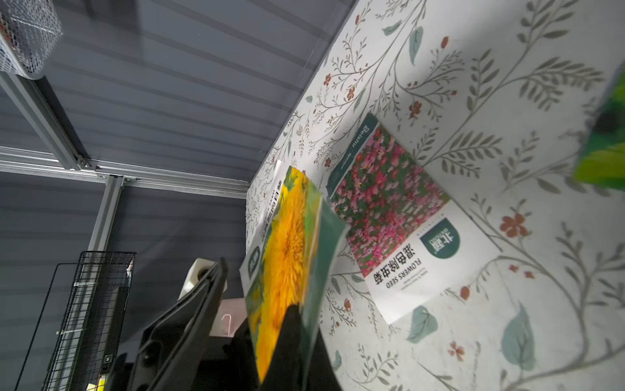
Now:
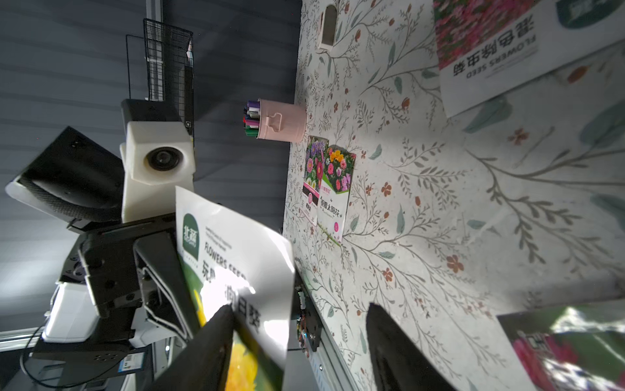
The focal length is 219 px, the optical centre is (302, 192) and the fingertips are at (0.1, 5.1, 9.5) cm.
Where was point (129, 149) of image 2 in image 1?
out of view
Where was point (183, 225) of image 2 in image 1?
out of view
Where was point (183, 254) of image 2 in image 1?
out of view
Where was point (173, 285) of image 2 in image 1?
out of view
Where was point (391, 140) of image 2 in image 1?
[346, 346]
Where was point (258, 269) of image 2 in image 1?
out of view
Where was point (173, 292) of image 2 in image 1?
out of view
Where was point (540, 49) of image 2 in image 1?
[428, 270]
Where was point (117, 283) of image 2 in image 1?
out of view
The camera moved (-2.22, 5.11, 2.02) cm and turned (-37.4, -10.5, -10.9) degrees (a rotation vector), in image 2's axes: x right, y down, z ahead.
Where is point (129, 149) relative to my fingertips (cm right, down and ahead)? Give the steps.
In image 1: out of view, so can't triangulate
Estimated depth ≈ 12.5 cm
Right of the camera ≈ -9.9 cm
Down from the camera ≈ -2.2 cm
Offset = (right, down, depth) - fingertips = (-9.9, -2.2, 12.5) - (0.1, 5.1, 9.5) = (-10.0, -7.3, 3.0) cm
Between the fingers? no
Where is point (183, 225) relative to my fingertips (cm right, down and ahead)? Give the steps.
In image 1: out of view, so can't triangulate
Estimated depth ≈ 12.4 cm
Right of the camera = (x - centre x) * depth / focal length = (183 - 302) * 12.4 / 219 = -6.7 cm
Down from the camera = (y - centre y) * depth / focal length = (225 - 192) * 12.4 / 219 = 1.9 cm
Offset = (right, down, depth) - fingertips = (-6.7, 1.9, 12.4) - (0.1, 5.1, 9.5) = (-6.8, -3.2, 2.9) cm
Between the fingers? no
